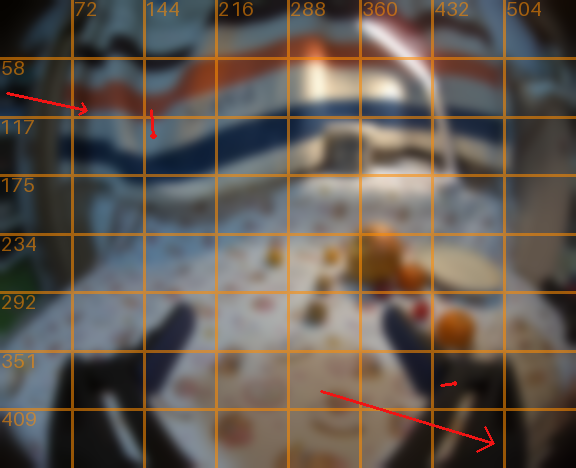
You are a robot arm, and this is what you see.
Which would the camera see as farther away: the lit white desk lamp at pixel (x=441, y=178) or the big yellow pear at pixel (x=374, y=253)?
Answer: the lit white desk lamp
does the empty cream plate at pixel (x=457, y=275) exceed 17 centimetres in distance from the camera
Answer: yes
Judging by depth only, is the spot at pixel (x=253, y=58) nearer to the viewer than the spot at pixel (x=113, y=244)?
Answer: yes
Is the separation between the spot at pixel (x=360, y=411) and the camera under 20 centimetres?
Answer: yes
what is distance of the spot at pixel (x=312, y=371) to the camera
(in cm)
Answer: ~17.5 centimetres
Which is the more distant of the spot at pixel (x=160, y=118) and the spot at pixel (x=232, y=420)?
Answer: the spot at pixel (x=160, y=118)
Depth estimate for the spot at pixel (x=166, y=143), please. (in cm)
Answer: ~31.1 centimetres
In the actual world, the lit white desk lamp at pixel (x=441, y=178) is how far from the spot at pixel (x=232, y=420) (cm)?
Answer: ~50.1 centimetres
